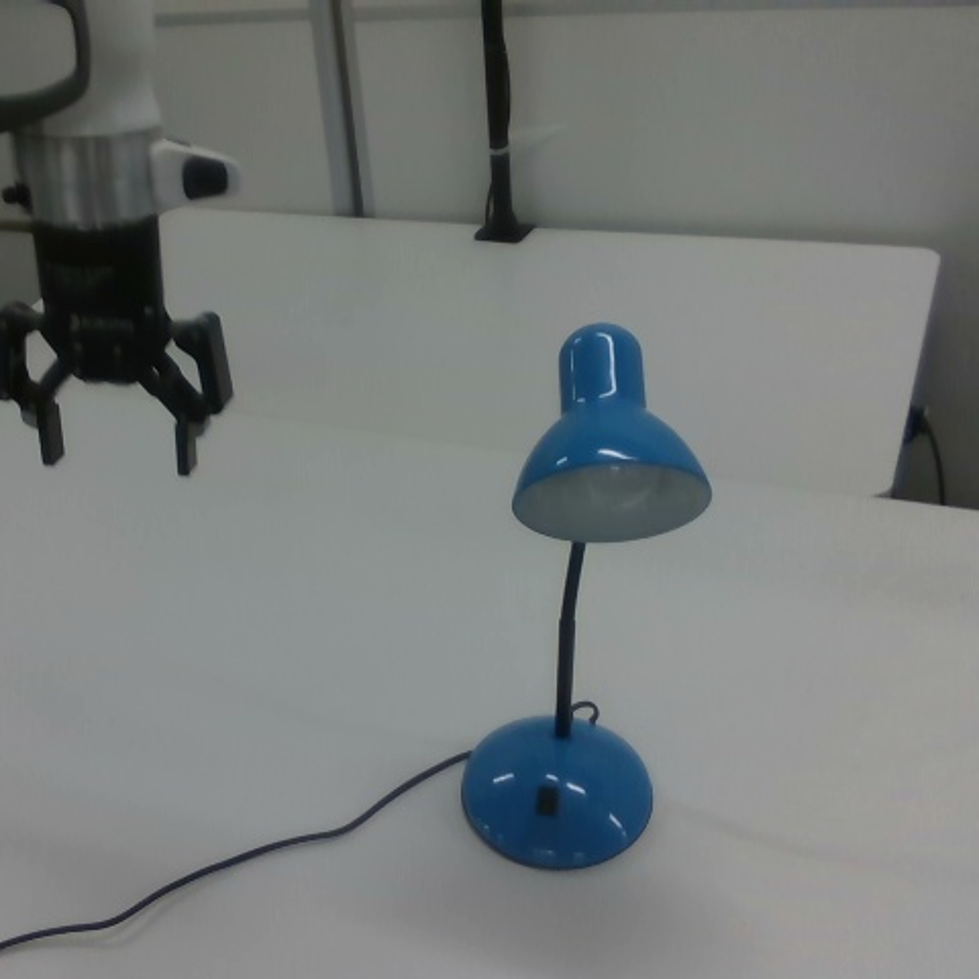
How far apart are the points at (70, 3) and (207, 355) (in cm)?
21.5
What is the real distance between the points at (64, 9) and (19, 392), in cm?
25.8
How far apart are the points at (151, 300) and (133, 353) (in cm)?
3.5
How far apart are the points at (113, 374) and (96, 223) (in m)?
0.101
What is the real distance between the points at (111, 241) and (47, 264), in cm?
4.3
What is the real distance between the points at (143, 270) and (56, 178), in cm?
7.5
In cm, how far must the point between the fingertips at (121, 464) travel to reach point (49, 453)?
4.7
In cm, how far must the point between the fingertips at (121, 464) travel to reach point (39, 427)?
5.7
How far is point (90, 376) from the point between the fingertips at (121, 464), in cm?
6.7
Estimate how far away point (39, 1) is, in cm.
61.3
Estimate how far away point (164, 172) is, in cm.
71.5
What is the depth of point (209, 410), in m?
0.770
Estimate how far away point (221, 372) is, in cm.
77.8
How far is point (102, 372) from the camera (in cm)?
77.5
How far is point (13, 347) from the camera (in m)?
0.779
